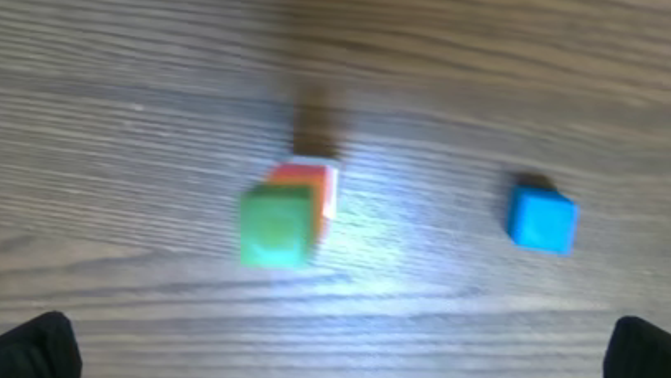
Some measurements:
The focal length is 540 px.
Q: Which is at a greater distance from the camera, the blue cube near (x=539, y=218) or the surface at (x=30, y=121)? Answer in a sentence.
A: Of the blue cube near (x=539, y=218) and the surface at (x=30, y=121), the one with the larger depth is the surface at (x=30, y=121).
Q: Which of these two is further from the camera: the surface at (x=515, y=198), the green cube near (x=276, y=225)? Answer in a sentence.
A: In terms of distance to the camera, between the surface at (x=515, y=198) and the green cube near (x=276, y=225) the larger belongs to the surface at (x=515, y=198).
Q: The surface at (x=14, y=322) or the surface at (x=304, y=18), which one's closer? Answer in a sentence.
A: Weighing the surface at (x=304, y=18) against the surface at (x=14, y=322) for camera distance, the nearer is the surface at (x=304, y=18).
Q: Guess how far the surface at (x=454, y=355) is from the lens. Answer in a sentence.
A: Along the camera's viewing axis, the surface at (x=454, y=355) is 30.6 centimetres out.
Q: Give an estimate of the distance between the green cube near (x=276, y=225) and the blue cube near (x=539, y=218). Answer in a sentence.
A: Measured in 3D, the distance from the green cube near (x=276, y=225) to the blue cube near (x=539, y=218) is 14.0 centimetres.
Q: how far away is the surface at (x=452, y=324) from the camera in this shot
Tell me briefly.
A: The depth of the surface at (x=452, y=324) is 30.3 centimetres.
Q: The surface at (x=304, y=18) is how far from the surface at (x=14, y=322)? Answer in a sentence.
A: The direct distance between the surface at (x=14, y=322) and the surface at (x=304, y=18) works out to 24.7 centimetres.
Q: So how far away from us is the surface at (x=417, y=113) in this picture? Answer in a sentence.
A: In camera coordinates, the surface at (x=417, y=113) has a depth of 28.2 centimetres.
